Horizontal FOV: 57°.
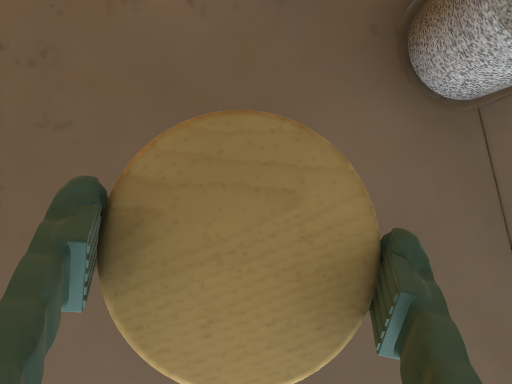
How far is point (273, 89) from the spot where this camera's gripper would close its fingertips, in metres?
0.199

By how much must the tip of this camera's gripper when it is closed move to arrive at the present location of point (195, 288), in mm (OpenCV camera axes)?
(-15, 14, -15)

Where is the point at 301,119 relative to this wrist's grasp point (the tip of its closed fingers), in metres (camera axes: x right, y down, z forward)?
(0.039, -0.073, 0.175)

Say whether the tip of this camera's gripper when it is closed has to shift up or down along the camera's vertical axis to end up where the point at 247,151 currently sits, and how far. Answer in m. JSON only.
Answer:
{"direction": "up", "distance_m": 0.033}

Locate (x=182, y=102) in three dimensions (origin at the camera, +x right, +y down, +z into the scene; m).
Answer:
(-0.054, -0.065, 0.342)

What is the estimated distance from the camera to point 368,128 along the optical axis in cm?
35.5

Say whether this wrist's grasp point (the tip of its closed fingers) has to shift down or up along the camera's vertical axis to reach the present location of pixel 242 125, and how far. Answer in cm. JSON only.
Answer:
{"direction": "up", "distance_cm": 4.3}

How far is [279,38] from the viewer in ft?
1.155

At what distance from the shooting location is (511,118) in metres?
0.367

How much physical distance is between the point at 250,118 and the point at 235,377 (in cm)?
8.9

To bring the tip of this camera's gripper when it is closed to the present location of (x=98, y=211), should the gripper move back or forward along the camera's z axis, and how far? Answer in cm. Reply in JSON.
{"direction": "back", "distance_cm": 2.2}

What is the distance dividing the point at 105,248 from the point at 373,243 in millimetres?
93

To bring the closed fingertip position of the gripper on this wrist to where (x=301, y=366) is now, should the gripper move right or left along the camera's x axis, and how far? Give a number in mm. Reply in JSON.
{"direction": "right", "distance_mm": 21}

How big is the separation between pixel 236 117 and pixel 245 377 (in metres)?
0.090

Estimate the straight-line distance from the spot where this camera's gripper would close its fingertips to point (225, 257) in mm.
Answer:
15

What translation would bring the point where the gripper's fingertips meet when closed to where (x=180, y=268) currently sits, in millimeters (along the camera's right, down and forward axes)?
(-20, 7, -15)

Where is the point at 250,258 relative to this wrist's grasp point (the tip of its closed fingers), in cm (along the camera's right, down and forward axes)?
(0.3, 0.4, -1.3)

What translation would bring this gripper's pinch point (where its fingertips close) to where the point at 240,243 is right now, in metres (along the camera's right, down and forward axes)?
(0.000, -0.001, -0.013)

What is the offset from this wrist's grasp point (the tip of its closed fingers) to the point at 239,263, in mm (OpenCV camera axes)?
(0, 6, -13)

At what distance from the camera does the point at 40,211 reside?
0.328 metres
